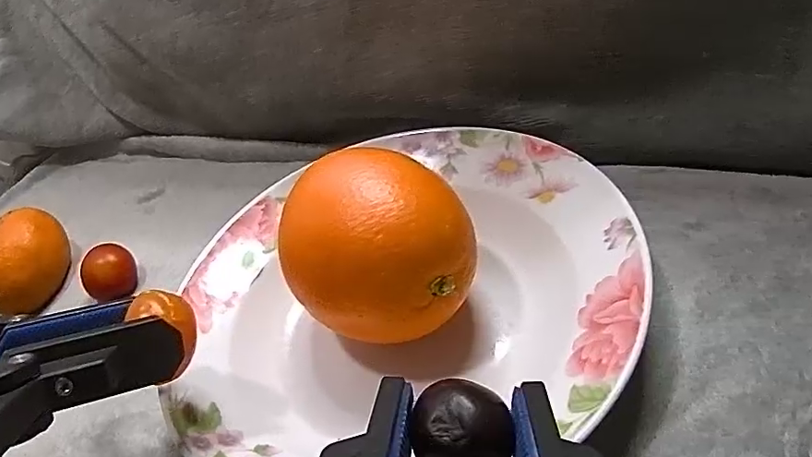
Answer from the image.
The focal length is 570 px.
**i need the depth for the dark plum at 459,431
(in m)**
0.110 meters

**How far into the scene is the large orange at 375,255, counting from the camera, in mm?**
165 millimeters

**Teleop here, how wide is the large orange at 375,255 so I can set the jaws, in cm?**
6.7 centimeters

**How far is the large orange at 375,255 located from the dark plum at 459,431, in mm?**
69 millimeters

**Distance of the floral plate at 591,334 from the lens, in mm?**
169 millimeters

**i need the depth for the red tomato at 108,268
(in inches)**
10.1 inches

